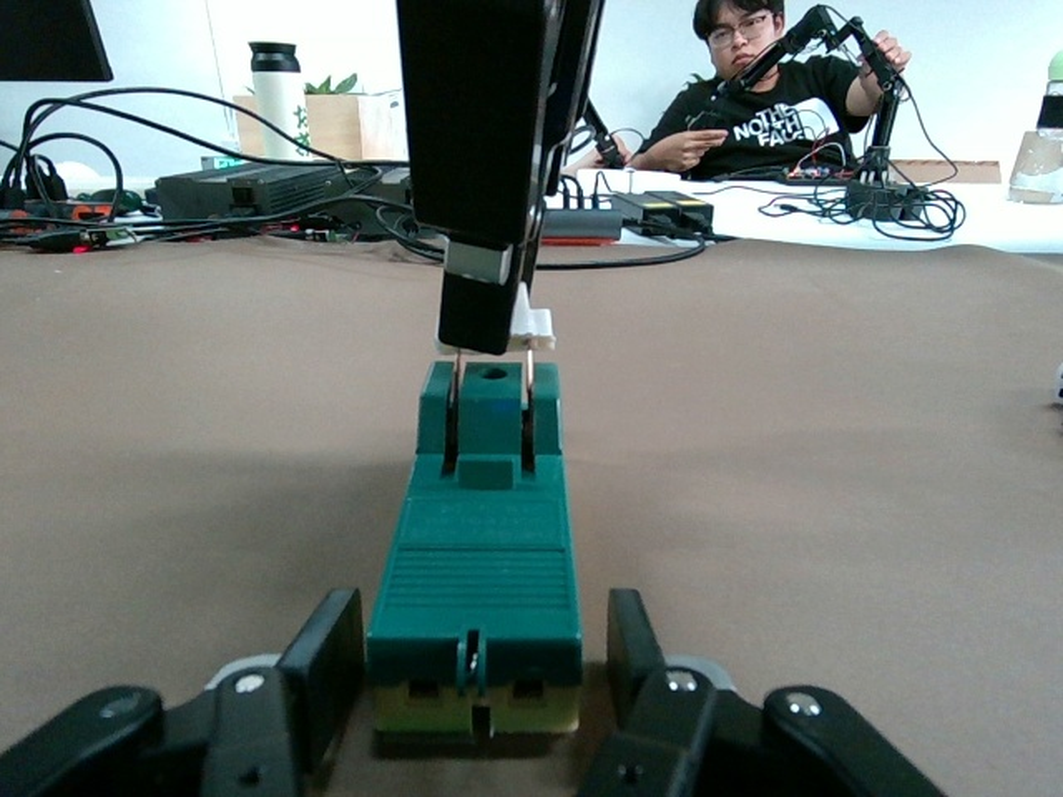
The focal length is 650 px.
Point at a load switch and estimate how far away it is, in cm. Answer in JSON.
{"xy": [479, 572], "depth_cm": 14.3}
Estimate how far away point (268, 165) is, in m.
0.789
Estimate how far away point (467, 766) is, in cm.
13.2
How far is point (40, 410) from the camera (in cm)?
28.4
